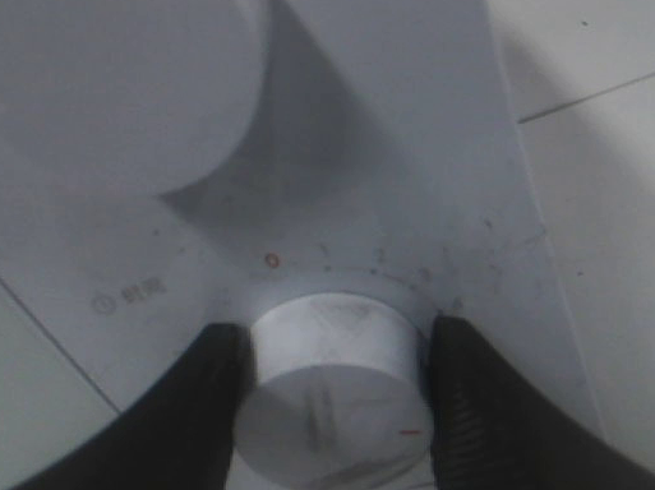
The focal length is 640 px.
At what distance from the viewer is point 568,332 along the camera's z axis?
126 mm

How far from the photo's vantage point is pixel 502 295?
12.0 centimetres

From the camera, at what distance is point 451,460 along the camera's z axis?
0.102 metres

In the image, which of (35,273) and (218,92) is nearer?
(218,92)

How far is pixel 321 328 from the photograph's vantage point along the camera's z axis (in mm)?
111

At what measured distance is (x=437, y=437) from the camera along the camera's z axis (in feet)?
0.361

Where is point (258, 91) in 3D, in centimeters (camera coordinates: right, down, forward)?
(-0.9, -1.9, 7.7)

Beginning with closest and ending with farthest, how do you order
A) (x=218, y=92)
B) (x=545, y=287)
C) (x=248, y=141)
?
(x=218, y=92) < (x=248, y=141) < (x=545, y=287)

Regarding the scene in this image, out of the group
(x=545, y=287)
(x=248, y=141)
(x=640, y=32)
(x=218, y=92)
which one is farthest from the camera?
(x=640, y=32)

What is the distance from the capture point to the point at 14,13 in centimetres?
7.1

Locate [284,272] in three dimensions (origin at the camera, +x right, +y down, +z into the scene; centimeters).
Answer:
(-0.8, 0.5, 11.4)

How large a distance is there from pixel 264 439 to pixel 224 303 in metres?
0.025

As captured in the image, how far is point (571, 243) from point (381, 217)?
0.202 meters

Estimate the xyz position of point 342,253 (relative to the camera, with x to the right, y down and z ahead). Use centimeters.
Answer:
(0.3, 0.1, 11.2)

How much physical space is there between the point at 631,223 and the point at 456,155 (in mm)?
210

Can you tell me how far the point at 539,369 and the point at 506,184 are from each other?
0.046 metres

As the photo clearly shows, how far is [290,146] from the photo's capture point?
0.327 feet

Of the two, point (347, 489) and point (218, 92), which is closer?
point (218, 92)

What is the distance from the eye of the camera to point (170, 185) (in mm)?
85

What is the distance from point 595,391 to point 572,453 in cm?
16.5

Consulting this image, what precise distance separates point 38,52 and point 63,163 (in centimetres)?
1.5

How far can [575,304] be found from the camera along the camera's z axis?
0.257m
